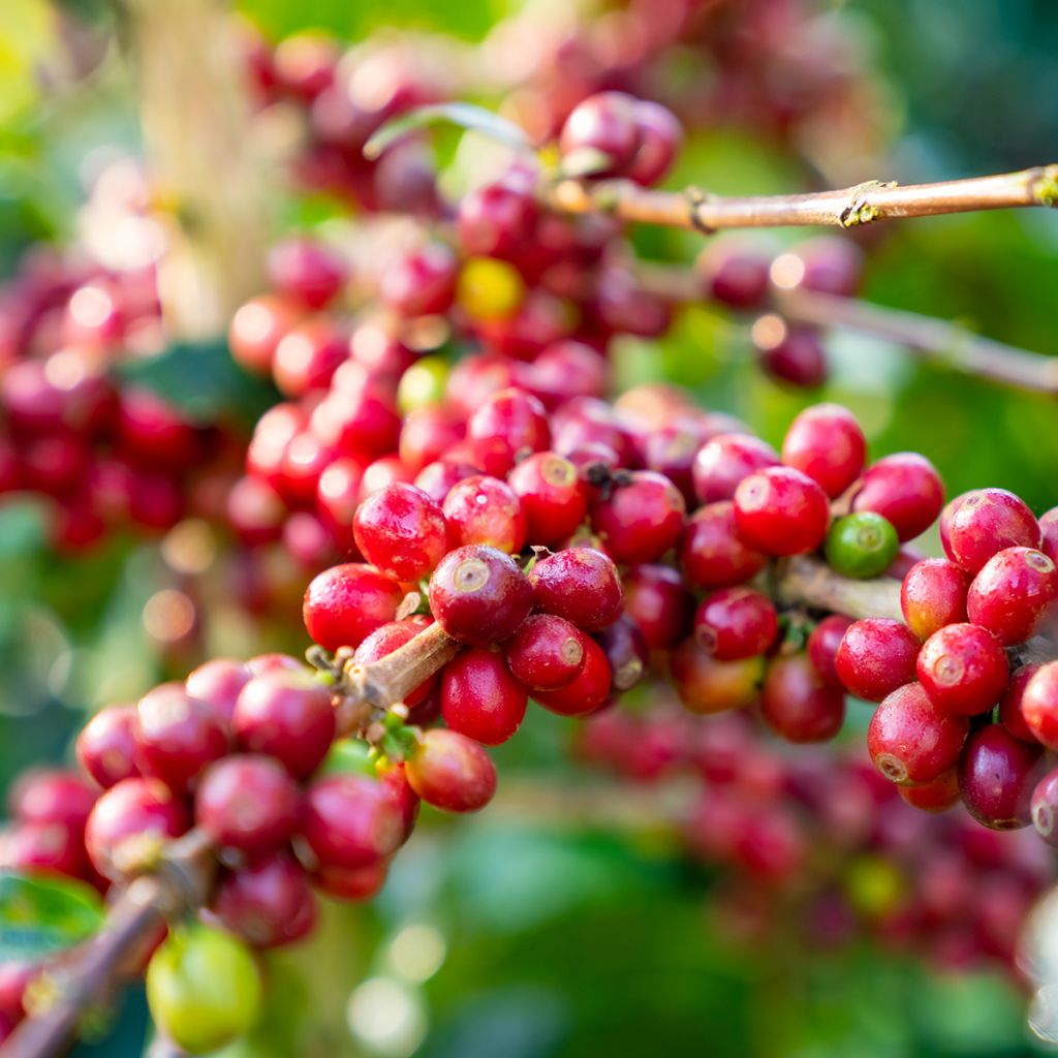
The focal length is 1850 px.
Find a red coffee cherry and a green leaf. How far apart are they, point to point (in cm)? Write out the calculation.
Red coffee cherry: at (177, 736), depth ≈ 23.8 cm
Green leaf: at (453, 118), depth ≈ 31.0 cm
Gap in the image plane ≈ 10.1 cm
Depth gap = 31.0 − 23.8 = 7.2 cm
Total distance = √(gap in the image plane² + depth gap²) = √(10.1² + 7.2²) = 12.4 cm
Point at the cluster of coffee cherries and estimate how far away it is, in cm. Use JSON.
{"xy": [822, 842], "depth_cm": 44.9}
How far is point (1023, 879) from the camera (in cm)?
43.5
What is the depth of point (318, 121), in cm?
41.1
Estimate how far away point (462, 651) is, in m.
0.256
